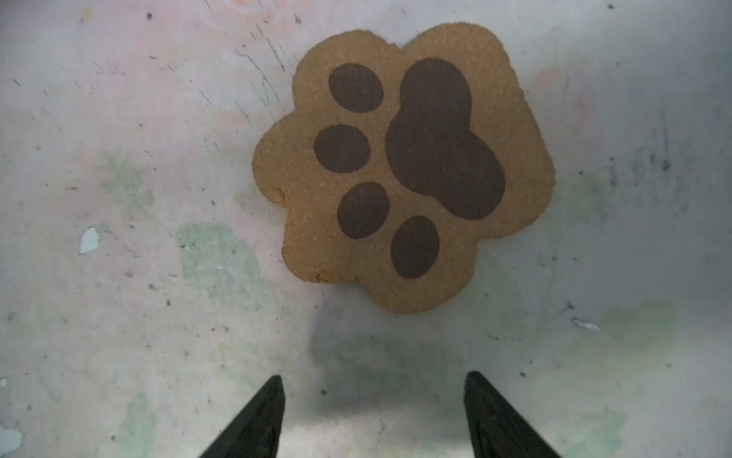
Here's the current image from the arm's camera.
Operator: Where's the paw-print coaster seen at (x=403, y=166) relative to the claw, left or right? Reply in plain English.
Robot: The answer is right.
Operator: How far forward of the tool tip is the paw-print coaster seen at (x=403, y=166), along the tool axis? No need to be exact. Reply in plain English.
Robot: Around 5 cm forward.
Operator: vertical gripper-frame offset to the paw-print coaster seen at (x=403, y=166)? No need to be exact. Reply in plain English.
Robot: 6 cm up in the tool frame.
